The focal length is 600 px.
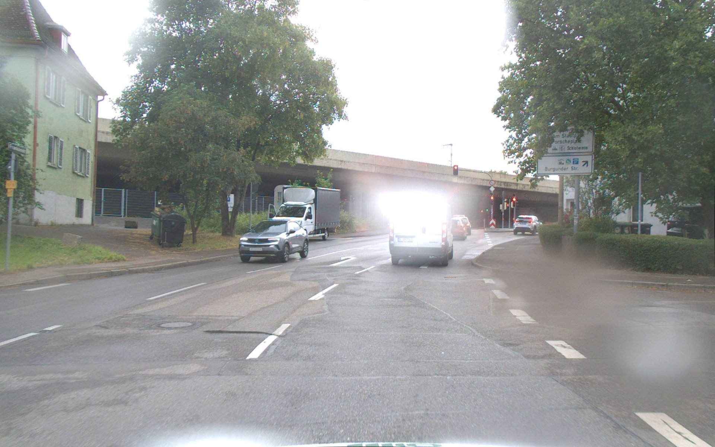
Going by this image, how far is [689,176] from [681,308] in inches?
323

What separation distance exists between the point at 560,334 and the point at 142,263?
49.9 ft

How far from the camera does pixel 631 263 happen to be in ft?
59.9

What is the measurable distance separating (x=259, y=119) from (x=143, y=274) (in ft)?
44.9

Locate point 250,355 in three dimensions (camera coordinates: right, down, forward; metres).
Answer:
(-1.29, 1.49, 6.90)

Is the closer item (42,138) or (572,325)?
(572,325)

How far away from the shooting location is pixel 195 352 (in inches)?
275

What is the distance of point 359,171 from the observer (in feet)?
212

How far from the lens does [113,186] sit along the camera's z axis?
254ft

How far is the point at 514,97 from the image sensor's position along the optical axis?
25405mm

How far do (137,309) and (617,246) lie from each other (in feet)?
45.9

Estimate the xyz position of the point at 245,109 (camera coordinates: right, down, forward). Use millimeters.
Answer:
(-5897, -5270, 30111)

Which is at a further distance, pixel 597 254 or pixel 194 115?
pixel 194 115

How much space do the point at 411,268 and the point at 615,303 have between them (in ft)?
30.8

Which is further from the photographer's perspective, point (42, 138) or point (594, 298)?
point (42, 138)

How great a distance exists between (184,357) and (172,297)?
19.4ft

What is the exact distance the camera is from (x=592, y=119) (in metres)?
23.1

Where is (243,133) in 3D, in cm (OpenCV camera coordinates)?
(-605, -416, 3043)

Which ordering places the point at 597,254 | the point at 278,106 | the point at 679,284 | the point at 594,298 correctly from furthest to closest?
the point at 278,106 → the point at 597,254 → the point at 679,284 → the point at 594,298

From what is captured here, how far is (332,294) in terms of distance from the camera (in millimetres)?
13046

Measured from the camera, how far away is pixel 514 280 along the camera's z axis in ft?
54.2

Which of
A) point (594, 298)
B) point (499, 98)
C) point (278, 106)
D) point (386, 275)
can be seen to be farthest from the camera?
point (278, 106)

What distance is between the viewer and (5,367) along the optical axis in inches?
249
